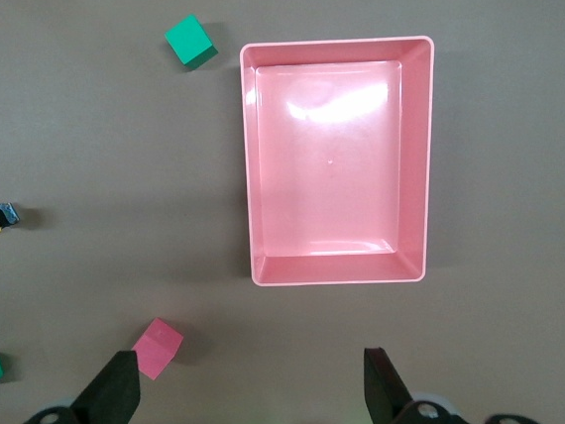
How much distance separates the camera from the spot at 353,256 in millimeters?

622

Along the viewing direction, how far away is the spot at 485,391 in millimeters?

679

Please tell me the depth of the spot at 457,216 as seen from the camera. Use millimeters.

614

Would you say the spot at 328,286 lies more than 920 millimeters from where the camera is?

No.

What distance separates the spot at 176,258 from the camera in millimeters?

638

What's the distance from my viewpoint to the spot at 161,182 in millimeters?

613

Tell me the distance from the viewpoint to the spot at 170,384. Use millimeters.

689

